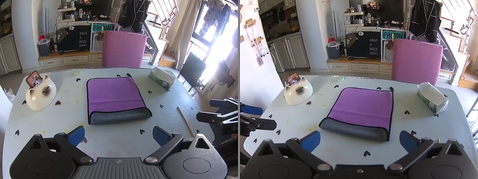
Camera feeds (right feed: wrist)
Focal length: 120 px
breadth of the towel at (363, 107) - 29.8 centimetres
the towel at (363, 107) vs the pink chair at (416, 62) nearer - the towel
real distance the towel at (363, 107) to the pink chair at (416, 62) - 138.2 centimetres
